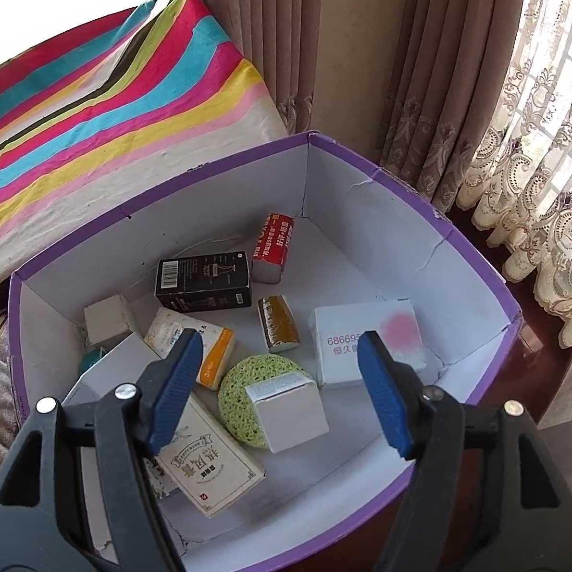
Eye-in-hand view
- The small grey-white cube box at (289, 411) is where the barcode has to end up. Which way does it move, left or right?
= right
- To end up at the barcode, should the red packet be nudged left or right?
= left
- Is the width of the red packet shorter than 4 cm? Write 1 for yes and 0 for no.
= 1
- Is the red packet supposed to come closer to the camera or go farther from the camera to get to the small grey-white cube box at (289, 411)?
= closer
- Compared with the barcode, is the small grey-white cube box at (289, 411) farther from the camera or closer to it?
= closer
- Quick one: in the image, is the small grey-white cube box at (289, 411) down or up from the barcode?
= down
